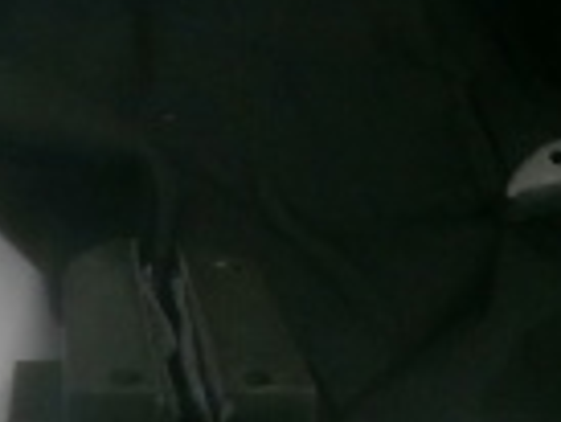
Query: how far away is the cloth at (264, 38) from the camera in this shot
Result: ~183 mm.
